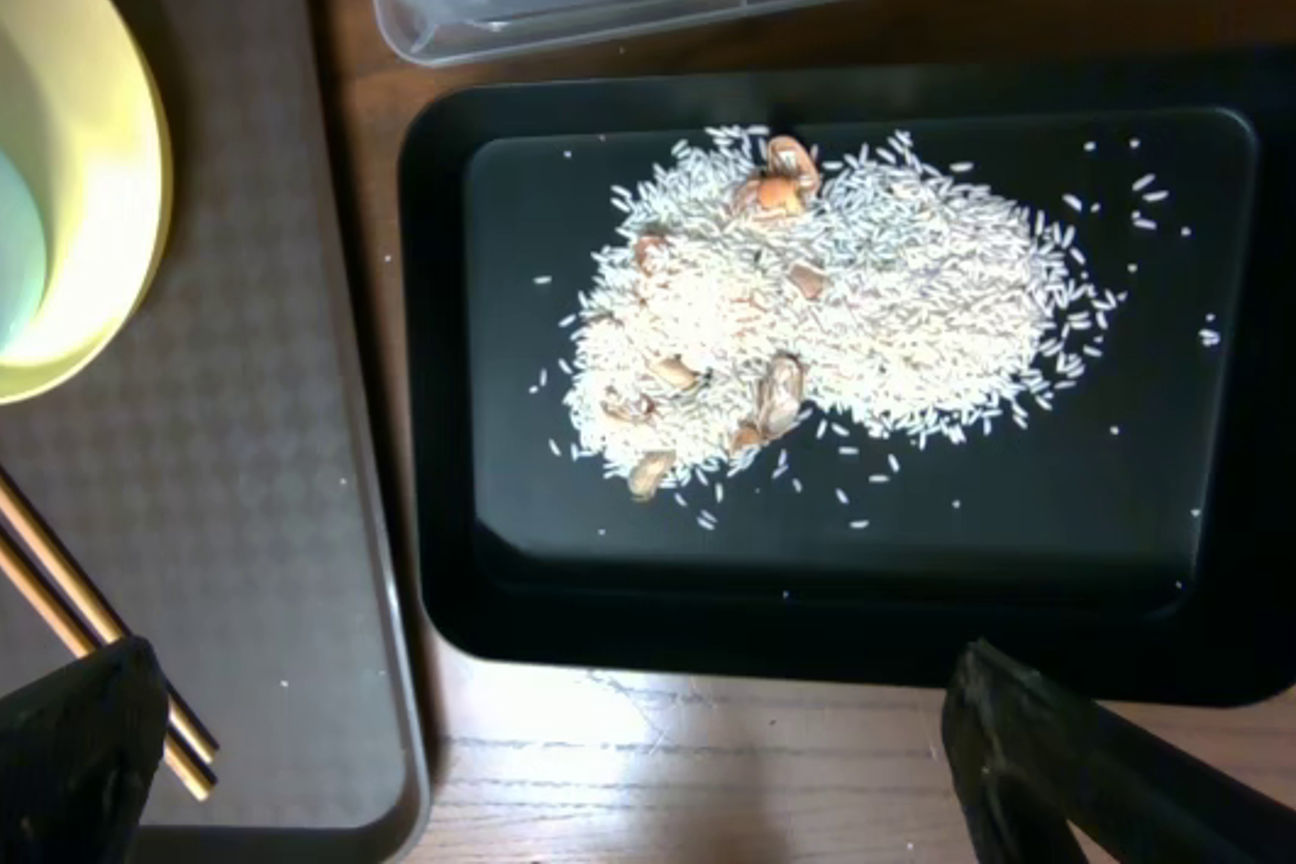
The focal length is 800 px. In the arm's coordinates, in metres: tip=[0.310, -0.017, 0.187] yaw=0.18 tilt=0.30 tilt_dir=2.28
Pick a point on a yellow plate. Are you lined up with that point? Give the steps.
Yellow plate: at (18, 54)
Spot straight below the gripper: (630, 429)
Error right in the picture ≈ -0.231 m
Error up in the picture ≈ 0.134 m
Picture right, in the arm's axes = (cos(yaw), sin(yaw)) = (cos(0.18), sin(0.18)) = (0.984, 0.179)
Picture up, in the arm's axes = (-sin(yaw), cos(yaw)) = (-0.179, 0.984)
Move = error right · picture right + error up · picture up = -0.231 · (0.984, 0.179) + 0.134 · (-0.179, 0.984) = (-0.251, 0.091) m
Target = tip + move = (0.310, -0.017) + (-0.251, 0.091) = (0.059, 0.074) m
Distance to move = √((-0.251)² + 0.091²) = 0.267 m
Lined up (within 0.02 m)? 0.267 ≥ 0.02, so no
